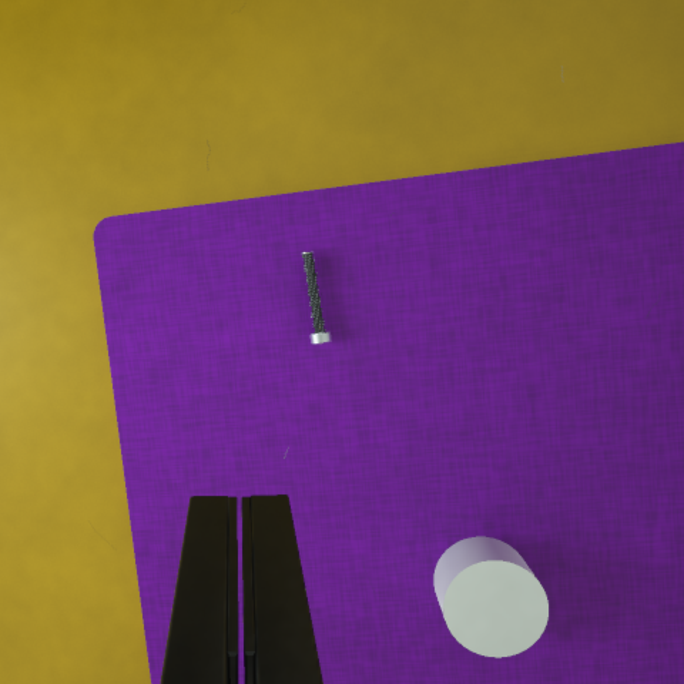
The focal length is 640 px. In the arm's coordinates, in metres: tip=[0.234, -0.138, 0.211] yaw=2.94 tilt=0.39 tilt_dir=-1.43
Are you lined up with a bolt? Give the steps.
Bolt: at (315, 304)
Going straight down, the gripper lands at: (288, 392)
Error right in the picture ≈ 0.012 m
Error up in the picture ≈ 0.040 m
Picture right, in the arm's axes = (cos(yaw), sin(yaw)) = (cos(2.94), sin(2.94)) = (-0.980, 0.200)
Picture up, in the arm's axes = (-sin(yaw), cos(yaw)) = (-0.200, -0.980)
Move = error right × picture right + error up × picture up = 0.012 × (-0.980, 0.200) + 0.040 × (-0.200, -0.980) = (-0.020, -0.037) m
Goal = tip + move = (0.234, -0.138) + (-0.020, -0.037) = (0.214, -0.175) m
Length of the move = √((-0.020)² + (-0.037)²) = 0.042 m
Lined up (within 0.02 m)? 0.042 ≥ 0.02, so no
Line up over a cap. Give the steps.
Cap: at (490, 597)
Going straight down, the gripper lands at: (288, 392)
Error right in the picture ≈ 0.085 m
Error up in the picture ≈ -0.082 m
Picture right, in the arm's axes = (cos(yaw), sin(yaw)) = (cos(2.94), sin(2.94)) = (-0.980, 0.200)
Picture up, in the arm's axes = (-sin(yaw), cos(yaw)) = (-0.200, -0.980)
Move = error right × picture right + error up × picture up = 0.085 × (-0.980, 0.200) + (-0.082) × (-0.200, -0.980) = (-0.067, 0.097) m
Goal = tip + move = (0.234, -0.138) + (-0.067, 0.097) = (0.167, -0.041) m
Length of the move = √((-0.067)² + 0.097²) = 0.118 m
Lined up already (within 0.02 m)? 0.118 ≥ 0.02, so no
